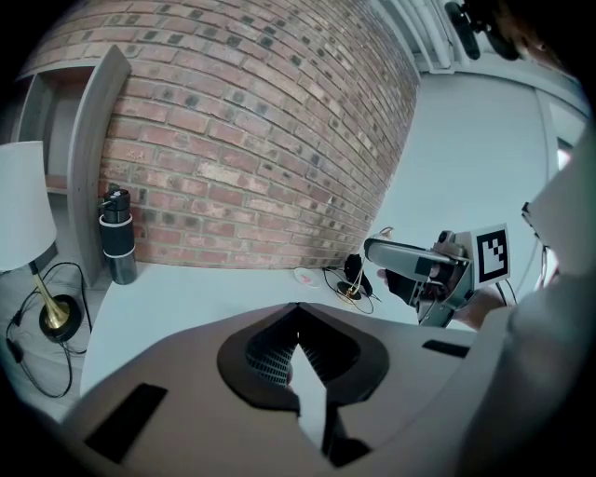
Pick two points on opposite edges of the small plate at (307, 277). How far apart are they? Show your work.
True span ≈ 14.5 cm
Opposite edges: (294, 271), (319, 283)
Apparent span = √((319 - 294)² + (283 - 271)²) = 28 px
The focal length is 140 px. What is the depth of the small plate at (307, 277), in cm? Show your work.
Depth = focal length · true span / apparent span = 140 · 14.5 / 28 = 72.5 cm
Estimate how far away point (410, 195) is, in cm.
79.8
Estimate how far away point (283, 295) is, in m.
0.52
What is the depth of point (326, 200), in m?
0.65
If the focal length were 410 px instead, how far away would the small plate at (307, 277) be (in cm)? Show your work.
Depth = focal length · true span / apparent span = 410 · 14.5 / 28 = 212.3 cm
